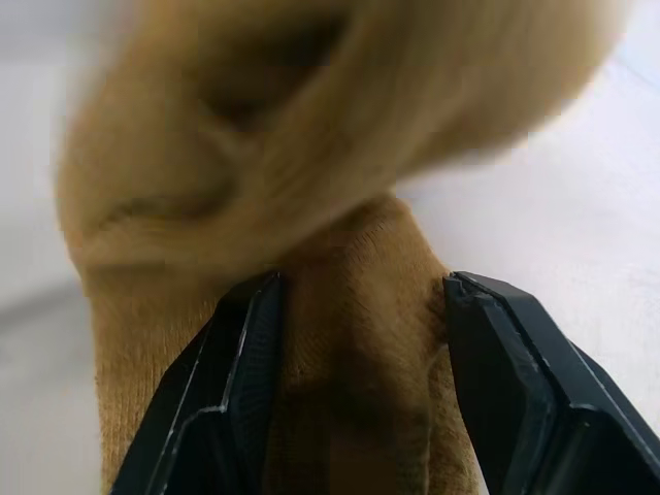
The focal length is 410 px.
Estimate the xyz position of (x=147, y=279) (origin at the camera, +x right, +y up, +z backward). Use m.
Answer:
(-0.039, -0.008, -0.089)

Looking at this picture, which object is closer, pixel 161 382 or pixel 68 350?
pixel 161 382

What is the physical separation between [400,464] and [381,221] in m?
0.05

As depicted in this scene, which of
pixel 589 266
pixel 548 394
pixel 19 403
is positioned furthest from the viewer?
pixel 589 266

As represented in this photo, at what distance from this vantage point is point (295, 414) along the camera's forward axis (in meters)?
0.09

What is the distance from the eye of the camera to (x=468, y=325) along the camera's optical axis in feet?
0.26

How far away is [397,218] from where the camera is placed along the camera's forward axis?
0.339 ft

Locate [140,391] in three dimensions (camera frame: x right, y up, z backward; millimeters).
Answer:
(-38, -30, -84)

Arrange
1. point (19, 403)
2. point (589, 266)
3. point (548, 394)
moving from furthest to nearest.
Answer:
point (589, 266)
point (19, 403)
point (548, 394)

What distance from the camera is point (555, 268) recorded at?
129mm

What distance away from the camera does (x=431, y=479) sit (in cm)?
8.1

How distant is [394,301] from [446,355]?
0.02 metres

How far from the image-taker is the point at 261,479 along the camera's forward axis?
2.86 inches

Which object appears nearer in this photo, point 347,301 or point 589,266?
point 347,301

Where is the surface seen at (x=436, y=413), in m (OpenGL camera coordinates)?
(0.024, -0.035, -0.086)

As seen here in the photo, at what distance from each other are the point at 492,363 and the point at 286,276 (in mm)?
48

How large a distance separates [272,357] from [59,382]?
1.78 inches

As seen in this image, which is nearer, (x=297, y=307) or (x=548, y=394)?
(x=548, y=394)

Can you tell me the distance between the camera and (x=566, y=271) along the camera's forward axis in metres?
0.13

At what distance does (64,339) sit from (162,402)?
0.140 ft

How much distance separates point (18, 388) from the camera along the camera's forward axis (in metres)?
0.08

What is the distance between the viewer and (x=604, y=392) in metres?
0.06

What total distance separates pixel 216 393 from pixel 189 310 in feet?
0.11
